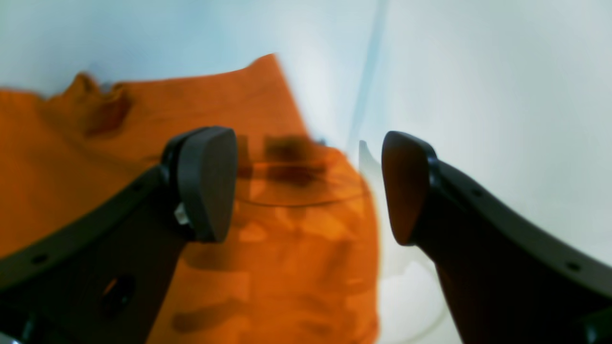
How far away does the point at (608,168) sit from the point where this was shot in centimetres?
Roughly 16.6 cm from the viewpoint.

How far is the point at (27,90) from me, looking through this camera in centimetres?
It's roughly 16.2 cm from the lens.

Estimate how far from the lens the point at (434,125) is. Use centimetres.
Depth: 16.3 cm.

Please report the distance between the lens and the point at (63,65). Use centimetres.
The camera is 15.9 cm from the point at (63,65).

